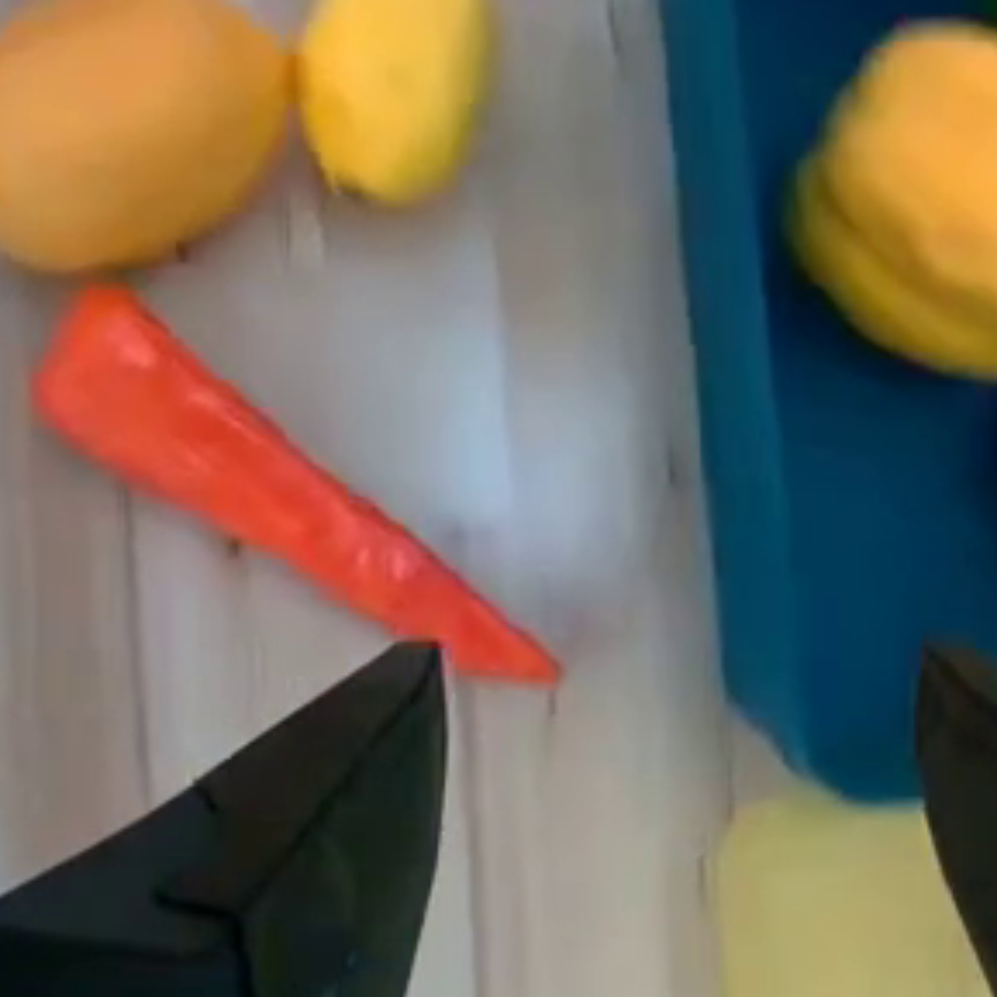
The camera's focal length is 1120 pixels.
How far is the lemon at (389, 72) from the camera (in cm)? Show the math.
Real span ≈ 4.6 cm
Endpoints: (298, 72), (491, 72)
Span in the image = 491 − 298 = 193 px
Distance from the camera = focal length × real span / span in the image = 1120 × 4.6 / 193 = 26.7 cm
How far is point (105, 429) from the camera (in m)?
0.251
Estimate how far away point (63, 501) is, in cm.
27.5
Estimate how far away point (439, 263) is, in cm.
30.1
